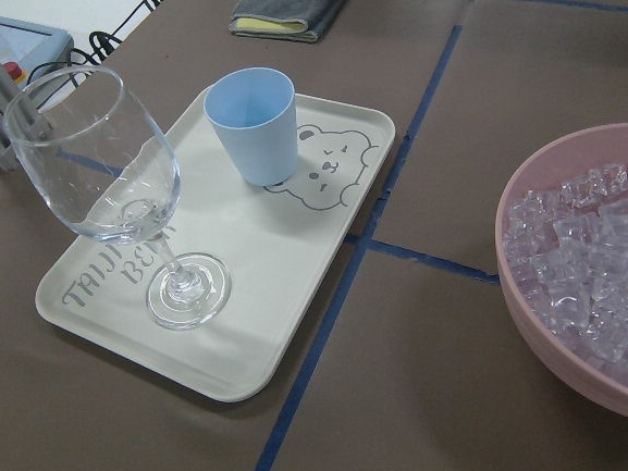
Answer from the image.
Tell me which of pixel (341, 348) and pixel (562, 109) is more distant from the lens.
Pixel (562, 109).
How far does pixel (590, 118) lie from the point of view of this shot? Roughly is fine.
48 cm.
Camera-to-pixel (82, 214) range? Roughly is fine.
29 cm.
